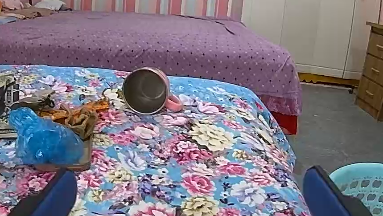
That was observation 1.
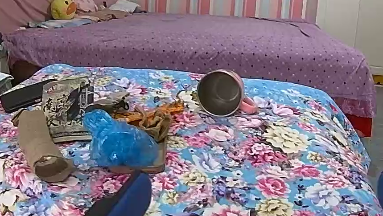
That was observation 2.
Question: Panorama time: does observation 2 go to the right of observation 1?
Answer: No

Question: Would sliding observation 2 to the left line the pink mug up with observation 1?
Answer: Yes

